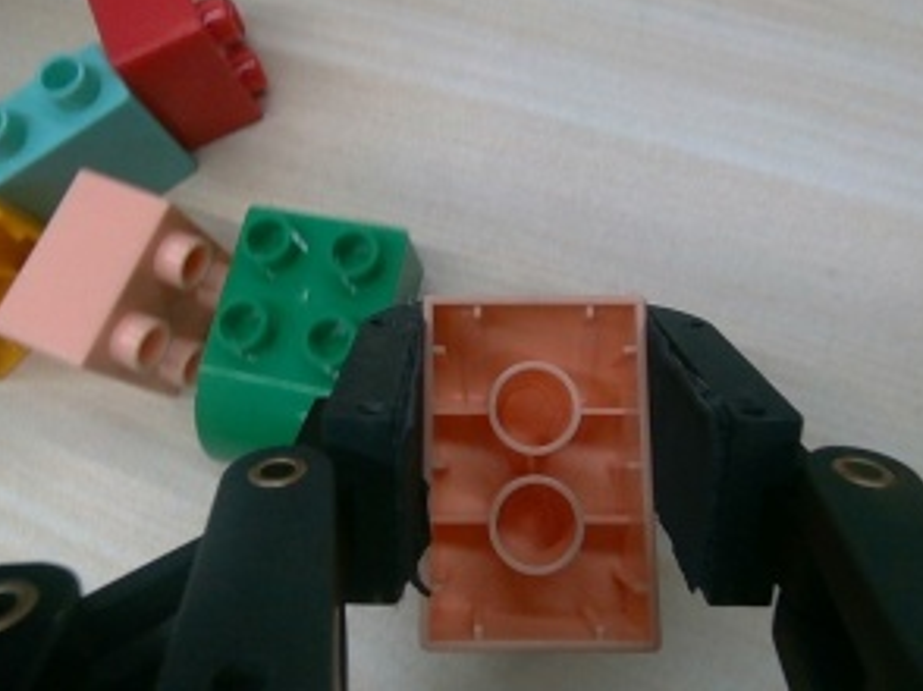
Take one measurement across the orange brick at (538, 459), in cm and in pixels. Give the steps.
Real size ~ 4.3 cm
Opposite edges: (538, 303), (538, 645)
Apparent size = 645 - 303 = 342 px
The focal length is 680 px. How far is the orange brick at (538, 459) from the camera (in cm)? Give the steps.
Depth = focal length * real size / apparent size = 680 * 4.3 / 342 = 8.5 cm
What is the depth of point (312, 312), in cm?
12.2
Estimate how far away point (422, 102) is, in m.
0.15
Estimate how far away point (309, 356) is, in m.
0.12
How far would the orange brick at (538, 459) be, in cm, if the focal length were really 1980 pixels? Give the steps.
Depth = focal length * real size / apparent size = 1980 * 4.3 / 342 = 24.9 cm
